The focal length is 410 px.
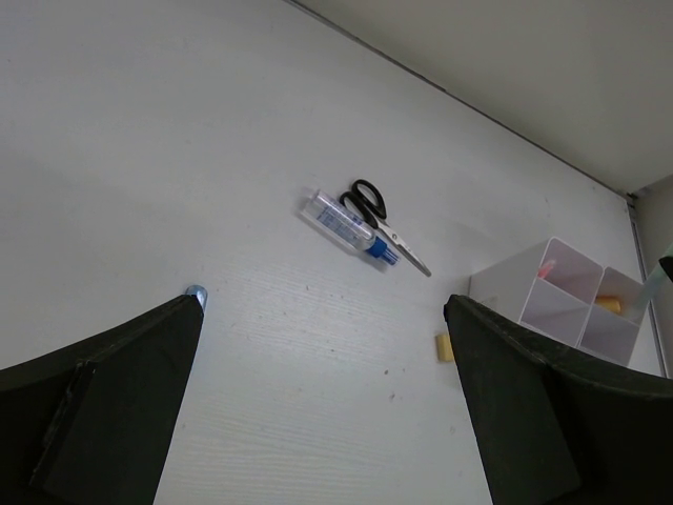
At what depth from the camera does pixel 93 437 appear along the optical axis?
3.39 inches

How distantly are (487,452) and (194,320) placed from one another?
0.334 ft

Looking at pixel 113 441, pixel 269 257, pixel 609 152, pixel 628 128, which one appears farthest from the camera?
pixel 609 152

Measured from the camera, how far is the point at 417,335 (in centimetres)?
50.5

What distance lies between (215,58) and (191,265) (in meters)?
0.273

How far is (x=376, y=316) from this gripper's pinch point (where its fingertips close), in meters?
0.345

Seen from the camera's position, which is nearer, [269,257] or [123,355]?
[123,355]

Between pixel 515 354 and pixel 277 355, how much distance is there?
1.138ft

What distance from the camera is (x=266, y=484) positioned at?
1.219 ft

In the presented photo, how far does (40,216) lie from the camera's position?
360 mm

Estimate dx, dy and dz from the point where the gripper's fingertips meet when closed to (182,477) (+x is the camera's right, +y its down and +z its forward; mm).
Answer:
(-127, 168, 194)

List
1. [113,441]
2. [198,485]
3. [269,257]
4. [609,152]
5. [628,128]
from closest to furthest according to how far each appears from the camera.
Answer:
[113,441]
[198,485]
[269,257]
[628,128]
[609,152]

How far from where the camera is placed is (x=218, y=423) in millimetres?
370

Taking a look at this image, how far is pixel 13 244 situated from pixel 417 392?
42.5 centimetres

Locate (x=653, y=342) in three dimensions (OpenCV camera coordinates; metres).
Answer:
(0.572, 0.152, 0.741)

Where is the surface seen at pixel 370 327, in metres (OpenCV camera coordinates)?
(0.036, 0.080, 0.478)

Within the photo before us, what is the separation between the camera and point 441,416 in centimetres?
48.1

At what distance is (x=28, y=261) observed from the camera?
345 millimetres

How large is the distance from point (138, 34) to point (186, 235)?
0.252m

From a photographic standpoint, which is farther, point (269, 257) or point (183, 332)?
point (269, 257)

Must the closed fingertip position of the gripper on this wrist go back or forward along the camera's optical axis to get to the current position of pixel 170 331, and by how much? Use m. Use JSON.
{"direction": "back", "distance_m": 0.025}

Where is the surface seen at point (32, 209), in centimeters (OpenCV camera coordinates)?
(-27.2, -4.3, 35.9)

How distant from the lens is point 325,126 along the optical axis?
55.1 centimetres

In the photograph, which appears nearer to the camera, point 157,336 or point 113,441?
point 113,441

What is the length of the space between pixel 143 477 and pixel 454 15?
695 mm

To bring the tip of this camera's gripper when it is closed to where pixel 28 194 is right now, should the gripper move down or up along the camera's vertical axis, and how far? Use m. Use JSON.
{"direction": "up", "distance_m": 0.074}

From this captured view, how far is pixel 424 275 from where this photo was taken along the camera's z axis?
543 millimetres
